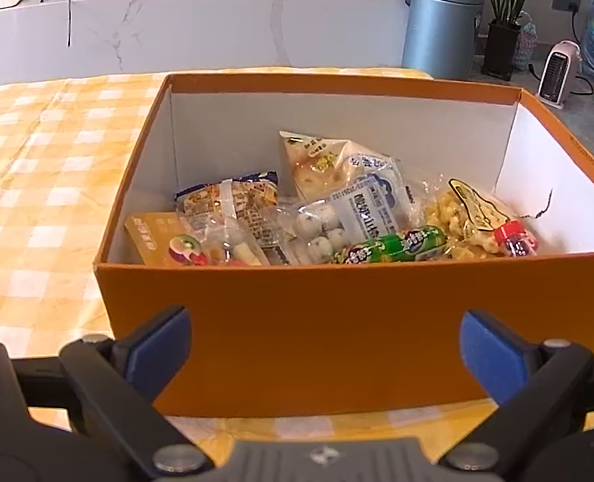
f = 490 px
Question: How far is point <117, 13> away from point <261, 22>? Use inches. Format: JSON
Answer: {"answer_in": 19.0}

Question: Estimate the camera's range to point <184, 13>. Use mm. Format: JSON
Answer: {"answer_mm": 1479}

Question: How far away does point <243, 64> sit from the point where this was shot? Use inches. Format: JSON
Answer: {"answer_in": 63.8}

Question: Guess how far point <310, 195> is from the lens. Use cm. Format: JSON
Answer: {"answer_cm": 36.0}

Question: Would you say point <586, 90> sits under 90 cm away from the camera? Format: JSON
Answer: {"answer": false}

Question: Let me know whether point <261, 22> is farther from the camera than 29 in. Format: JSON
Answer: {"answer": true}

